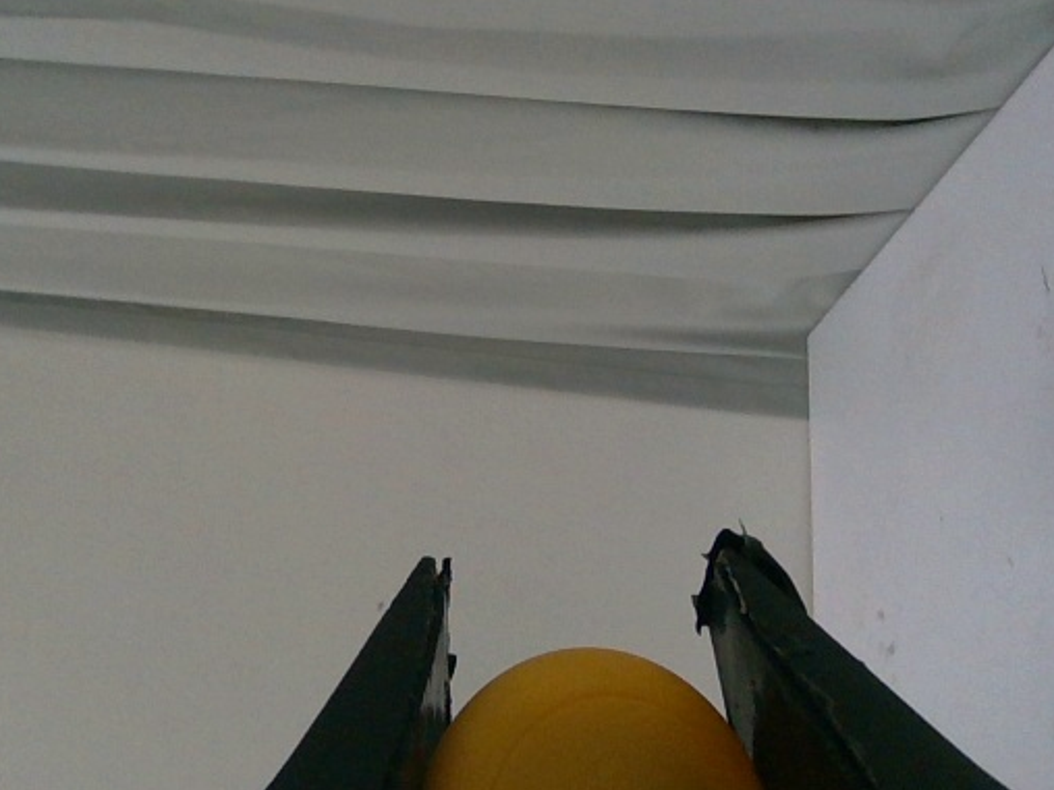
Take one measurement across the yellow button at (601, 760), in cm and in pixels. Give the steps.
True size ~ 3.2 cm
Opposite edges: (432, 760), (750, 760)
Size in pixels = 750 - 432 = 318 px
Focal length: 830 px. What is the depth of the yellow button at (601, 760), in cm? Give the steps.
Distance = focal length * true size / size in pixels = 830 * 3.2 / 318 = 8.4 cm
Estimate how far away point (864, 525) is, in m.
0.697
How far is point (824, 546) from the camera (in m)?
0.780
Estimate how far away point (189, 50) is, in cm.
49.6
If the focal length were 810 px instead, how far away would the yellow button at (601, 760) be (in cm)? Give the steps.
Distance = focal length * true size / size in pixels = 810 * 3.2 / 318 = 8.2 cm
